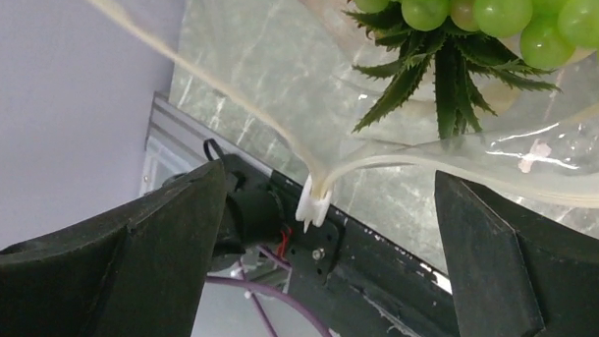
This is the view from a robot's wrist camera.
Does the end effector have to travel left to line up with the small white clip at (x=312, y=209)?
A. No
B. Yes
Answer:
B.
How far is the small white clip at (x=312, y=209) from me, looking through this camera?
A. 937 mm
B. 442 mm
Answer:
B.
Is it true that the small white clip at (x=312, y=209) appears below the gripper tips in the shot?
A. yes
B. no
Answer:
A.
